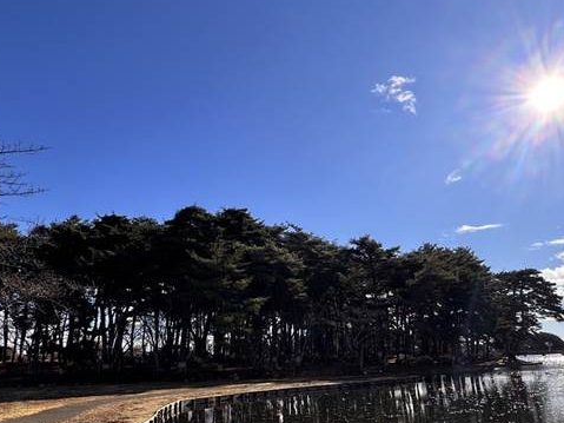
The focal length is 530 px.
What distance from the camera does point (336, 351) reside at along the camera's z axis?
151 feet

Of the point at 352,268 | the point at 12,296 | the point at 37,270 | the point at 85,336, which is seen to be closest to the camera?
the point at 12,296

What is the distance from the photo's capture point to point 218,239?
35500 mm

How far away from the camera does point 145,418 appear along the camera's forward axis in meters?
15.7

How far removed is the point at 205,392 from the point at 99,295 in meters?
13.1

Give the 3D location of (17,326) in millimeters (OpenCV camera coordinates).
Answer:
(-17519, 7713, 34953)

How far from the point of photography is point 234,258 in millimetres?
33470

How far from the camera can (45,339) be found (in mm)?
36822

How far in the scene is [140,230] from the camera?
3544 centimetres

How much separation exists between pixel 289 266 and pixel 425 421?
1998cm

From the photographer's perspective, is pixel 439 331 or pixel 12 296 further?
pixel 439 331

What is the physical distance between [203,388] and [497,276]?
42.7 metres

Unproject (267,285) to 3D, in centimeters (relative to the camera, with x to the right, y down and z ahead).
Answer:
(-101, 547, 3848)

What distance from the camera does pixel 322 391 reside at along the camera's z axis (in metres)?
28.6

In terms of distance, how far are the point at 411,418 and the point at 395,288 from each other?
27653 millimetres

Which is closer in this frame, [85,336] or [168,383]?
[168,383]

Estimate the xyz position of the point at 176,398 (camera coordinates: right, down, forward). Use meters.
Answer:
(-4.51, 8.01, 22.24)

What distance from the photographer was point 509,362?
182ft

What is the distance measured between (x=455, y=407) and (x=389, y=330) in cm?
2658

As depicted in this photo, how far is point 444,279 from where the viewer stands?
43797mm

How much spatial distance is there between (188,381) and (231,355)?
371 inches

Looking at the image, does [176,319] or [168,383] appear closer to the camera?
[168,383]

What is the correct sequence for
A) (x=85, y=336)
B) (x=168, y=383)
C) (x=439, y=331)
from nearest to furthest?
(x=168, y=383)
(x=85, y=336)
(x=439, y=331)
